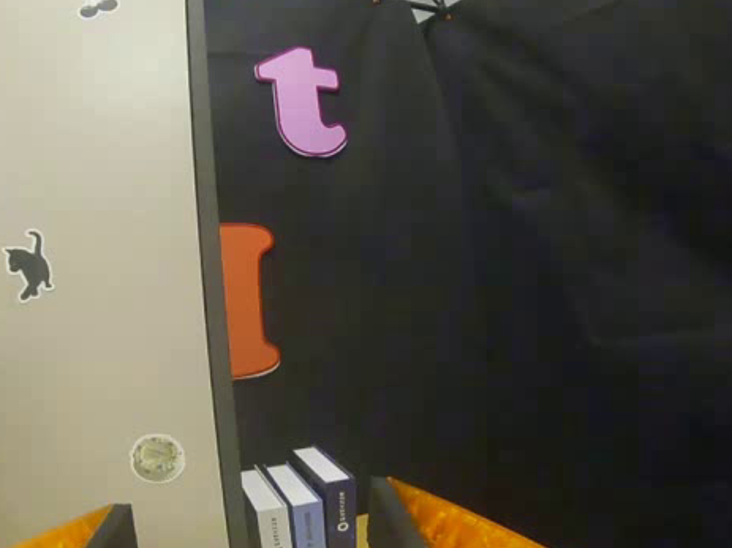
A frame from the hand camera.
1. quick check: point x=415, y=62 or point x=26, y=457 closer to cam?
point x=26, y=457
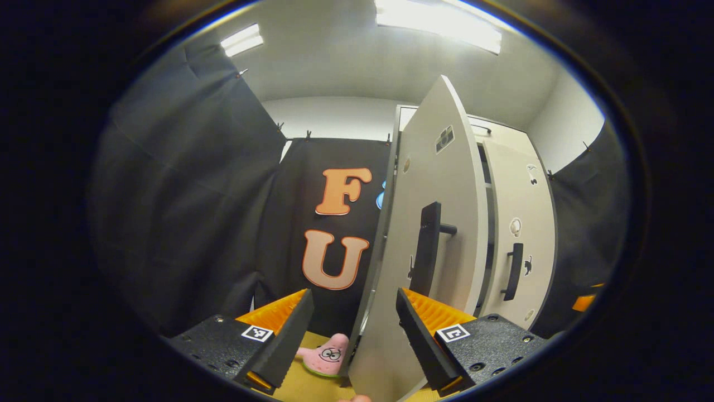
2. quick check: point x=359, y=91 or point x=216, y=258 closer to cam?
point x=216, y=258
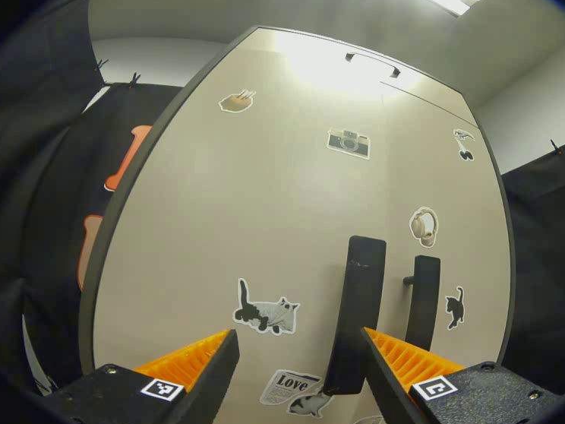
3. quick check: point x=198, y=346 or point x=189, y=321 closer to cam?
point x=198, y=346
